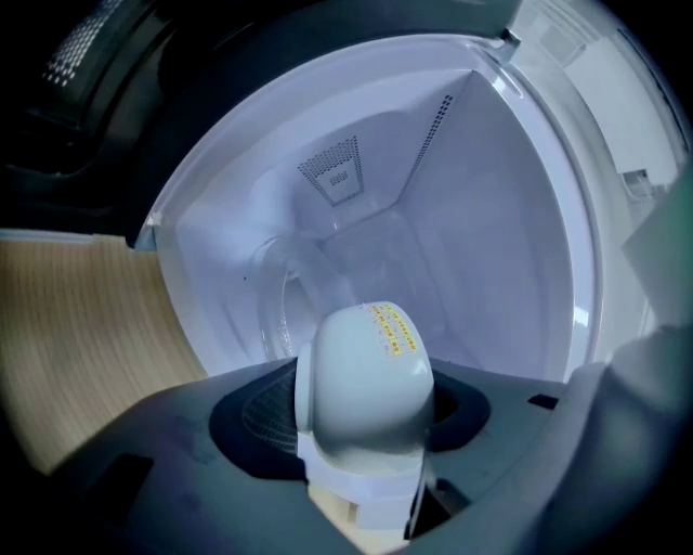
Input: How much distance separates the camera from pixel (429, 322)? A rough figure will do.
Output: 301 mm
Input: Estimate depth: pixel (415, 261). A rough figure will do.
Output: 297 mm
Input: the camera and pixel (349, 250) more than 400 mm apart? Answer yes or no.
Output: no
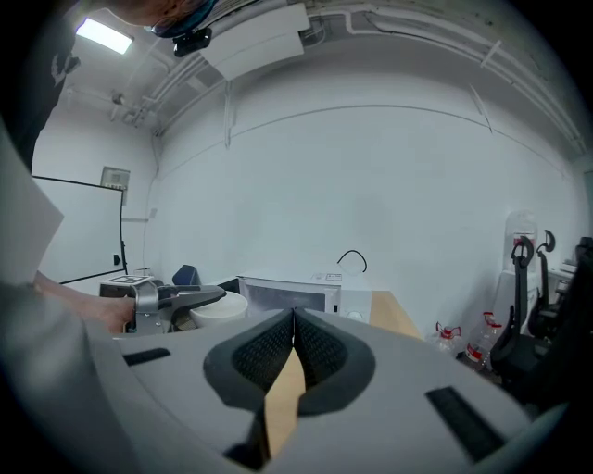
Input: How much distance separates the camera from pixel (296, 154)? A rough figure will do.
Output: 921 mm
Input: Estimate depth: pixel (209, 318). A rough figure will do.
Output: 151 mm
Input: the camera and pixel (195, 257) more than 2000 mm apart? Answer yes or no.
Output: no
